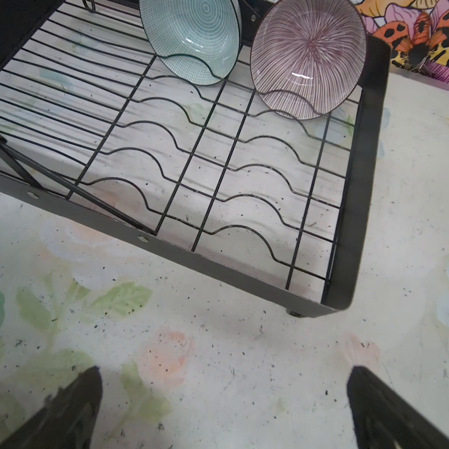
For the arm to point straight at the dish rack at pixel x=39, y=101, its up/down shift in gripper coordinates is 89 millimeters up.
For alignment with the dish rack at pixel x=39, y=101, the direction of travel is left.
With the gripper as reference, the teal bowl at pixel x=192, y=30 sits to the left.
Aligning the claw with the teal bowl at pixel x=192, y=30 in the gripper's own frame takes 35 millimeters to the left and 158 millimeters up.
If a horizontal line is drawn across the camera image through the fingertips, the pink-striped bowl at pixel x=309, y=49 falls above it.
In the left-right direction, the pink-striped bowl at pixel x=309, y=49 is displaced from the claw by 98 millimeters to the right.
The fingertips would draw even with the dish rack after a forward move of 269 millimeters.
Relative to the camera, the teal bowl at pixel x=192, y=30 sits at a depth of 292 millimeters.
